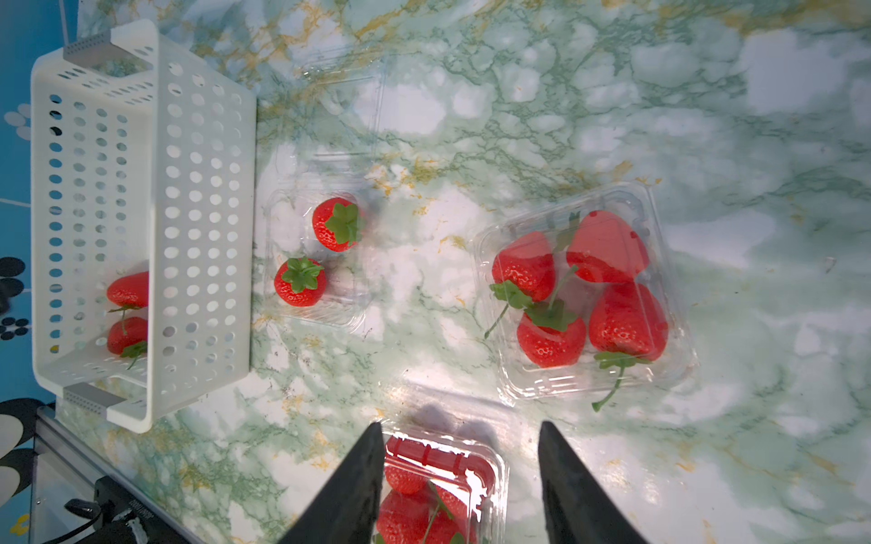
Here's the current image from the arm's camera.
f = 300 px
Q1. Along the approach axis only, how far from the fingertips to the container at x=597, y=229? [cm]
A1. 9.2

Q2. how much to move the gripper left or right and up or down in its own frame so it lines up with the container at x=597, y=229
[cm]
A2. right by 7.6, then up by 3.2

